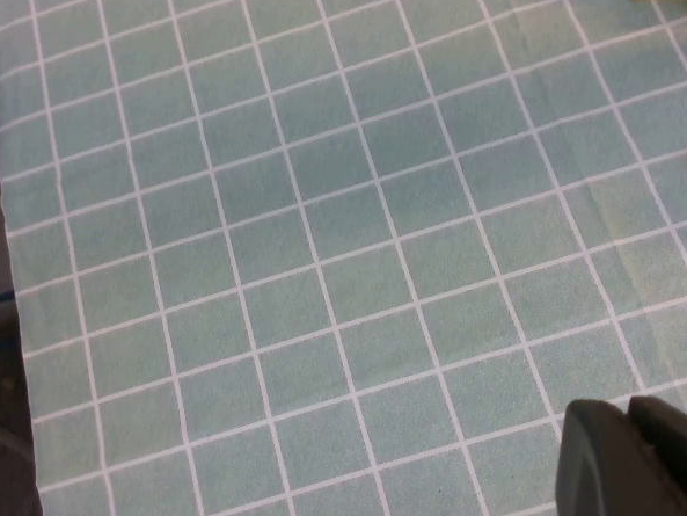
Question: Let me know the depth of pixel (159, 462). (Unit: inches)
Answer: 15.6 in.

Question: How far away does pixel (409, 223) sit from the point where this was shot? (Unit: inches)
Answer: Somewhere near 16.7 in.

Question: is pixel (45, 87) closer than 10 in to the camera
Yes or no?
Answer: no

